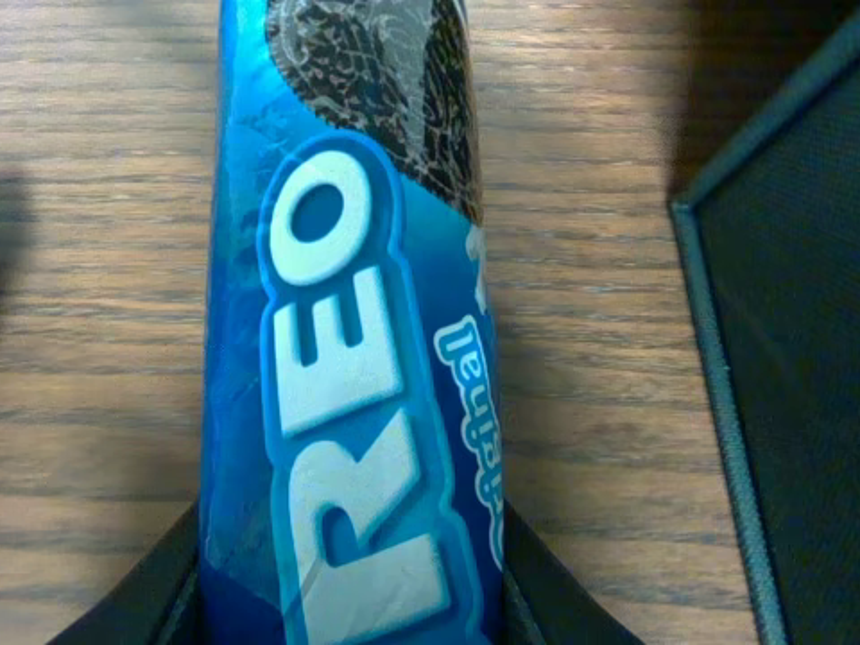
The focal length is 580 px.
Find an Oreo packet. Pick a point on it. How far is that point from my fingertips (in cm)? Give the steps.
Where the fingertips would meet: at (342, 529), depth ≈ 9.5 cm
Oreo packet: at (353, 473), depth ≈ 6.3 cm
Ahead = object depth − fingertip depth = 6.3 − 9.5 = -3.2 cm
Right of the fingertips ≈ 0.2 cm
Down from the fingertips ≈ -1.7 cm
Straight-line distance = √(ahead² + right² + down²) = √((-3.2)² + 0.2² + (-1.7)²) = 3.6 cm
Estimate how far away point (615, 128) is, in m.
0.129
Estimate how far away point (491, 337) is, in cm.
6.8
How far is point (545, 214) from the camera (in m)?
0.122
